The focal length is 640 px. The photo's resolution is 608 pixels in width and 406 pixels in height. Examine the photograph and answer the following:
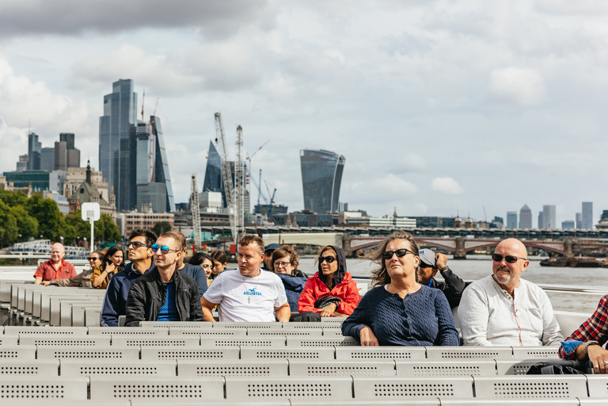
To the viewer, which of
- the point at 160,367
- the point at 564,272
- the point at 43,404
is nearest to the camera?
the point at 43,404

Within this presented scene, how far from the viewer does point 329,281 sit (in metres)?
7.44

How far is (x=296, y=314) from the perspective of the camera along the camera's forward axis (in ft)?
23.3

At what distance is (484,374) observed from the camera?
381 cm

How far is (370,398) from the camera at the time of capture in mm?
3135

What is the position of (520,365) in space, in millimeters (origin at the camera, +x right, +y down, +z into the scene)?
(1324, 990, 3941)

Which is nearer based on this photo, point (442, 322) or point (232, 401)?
point (232, 401)

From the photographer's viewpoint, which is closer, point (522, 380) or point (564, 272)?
point (522, 380)

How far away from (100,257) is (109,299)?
5886 millimetres

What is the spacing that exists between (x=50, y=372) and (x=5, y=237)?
81.9m

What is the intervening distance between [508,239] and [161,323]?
2.79m

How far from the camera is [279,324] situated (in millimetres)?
5305

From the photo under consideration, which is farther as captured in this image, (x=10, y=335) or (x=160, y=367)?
(x=10, y=335)

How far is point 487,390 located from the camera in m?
3.35

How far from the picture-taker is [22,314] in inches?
413

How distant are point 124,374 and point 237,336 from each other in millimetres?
1188

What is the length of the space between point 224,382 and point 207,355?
0.74m

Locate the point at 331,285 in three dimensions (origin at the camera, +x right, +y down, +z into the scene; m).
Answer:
(0.32, 0.95, 7.47)

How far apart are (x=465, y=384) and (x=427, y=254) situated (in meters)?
2.78

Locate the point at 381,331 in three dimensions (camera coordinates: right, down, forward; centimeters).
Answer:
(55, 90, 454)

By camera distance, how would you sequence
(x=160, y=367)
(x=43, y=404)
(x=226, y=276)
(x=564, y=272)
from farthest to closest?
(x=564, y=272), (x=226, y=276), (x=160, y=367), (x=43, y=404)

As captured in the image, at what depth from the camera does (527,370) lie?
12.9 feet

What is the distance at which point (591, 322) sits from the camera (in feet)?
14.3
